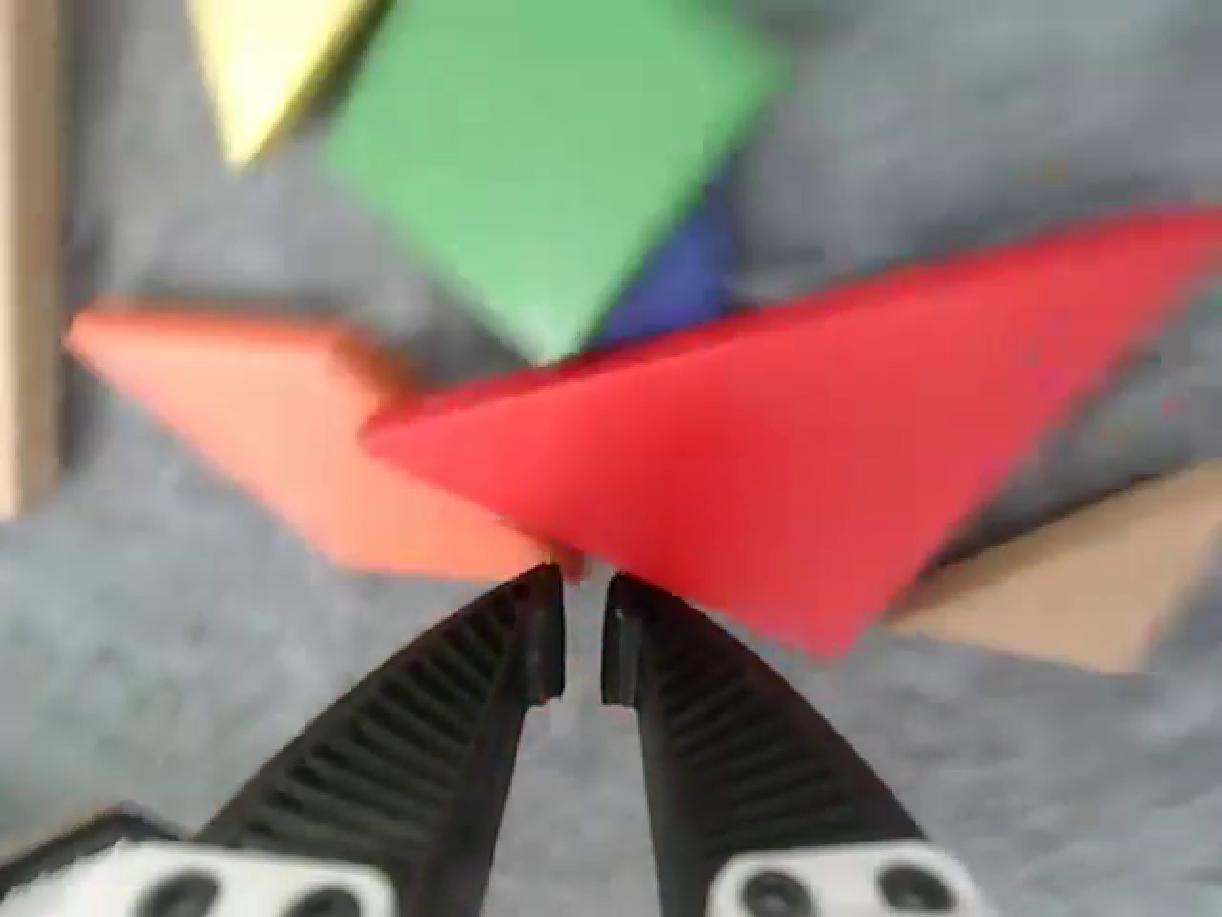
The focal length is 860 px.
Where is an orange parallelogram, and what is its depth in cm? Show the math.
Position in the image: (287, 438)
Opposite edges: (169, 306), (513, 576)
Span in the image = √((513 − 169)² + (576 − 306)²) = 437 px
Physical span ≈ 5.9 cm
Distance = focal length × physical span / span in the image = 860 × 5.9 / 437 = 11.6 cm
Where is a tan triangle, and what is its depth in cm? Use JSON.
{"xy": [1072, 581], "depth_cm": 11.7}
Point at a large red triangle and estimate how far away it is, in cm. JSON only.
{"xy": [823, 449], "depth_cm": 10.2}
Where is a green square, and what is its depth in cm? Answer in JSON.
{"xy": [547, 161], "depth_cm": 9.4}
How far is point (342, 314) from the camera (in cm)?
11.5
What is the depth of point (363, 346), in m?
0.112
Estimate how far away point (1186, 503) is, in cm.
10.9
